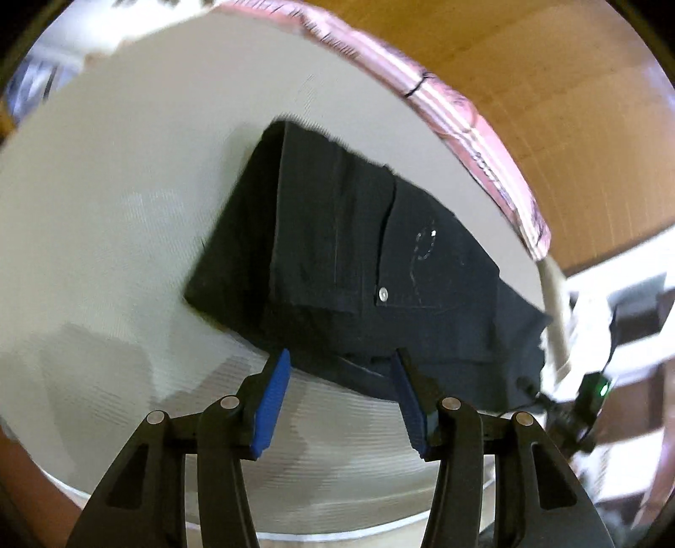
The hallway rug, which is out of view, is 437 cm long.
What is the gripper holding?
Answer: The gripper isn't holding anything.
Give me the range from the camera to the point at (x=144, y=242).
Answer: About 5.2 inches
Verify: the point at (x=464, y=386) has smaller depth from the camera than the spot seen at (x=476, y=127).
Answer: Yes
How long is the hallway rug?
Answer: 437 cm
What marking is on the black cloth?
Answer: A pale, curved squiggle
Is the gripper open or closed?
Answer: The gripper is open.
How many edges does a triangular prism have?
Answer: Nine edges
